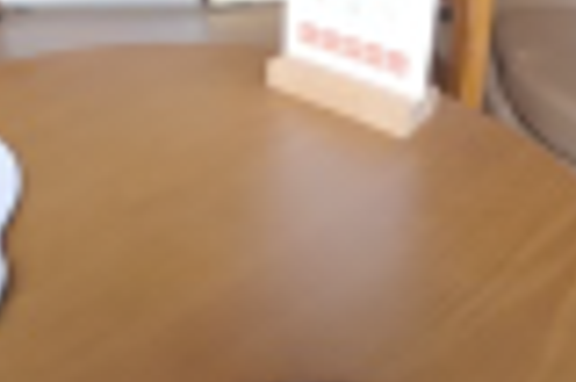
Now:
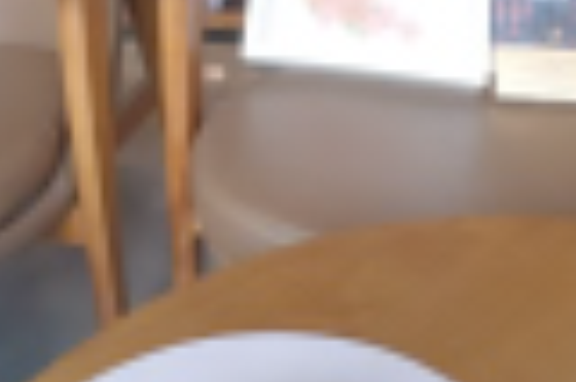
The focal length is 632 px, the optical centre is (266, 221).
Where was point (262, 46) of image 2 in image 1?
out of view
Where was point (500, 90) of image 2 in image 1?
out of view
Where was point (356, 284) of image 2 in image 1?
out of view
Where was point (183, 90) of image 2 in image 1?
out of view
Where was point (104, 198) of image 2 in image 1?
out of view
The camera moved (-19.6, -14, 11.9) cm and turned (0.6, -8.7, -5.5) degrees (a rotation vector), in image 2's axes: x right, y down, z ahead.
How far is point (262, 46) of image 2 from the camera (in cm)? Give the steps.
Same point in image 1: out of view, so can't triangulate
Depth by eye ≈ 73.9 cm
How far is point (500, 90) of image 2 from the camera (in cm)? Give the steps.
Same point in image 1: out of view, so can't triangulate
Depth by eye ≈ 71.1 cm
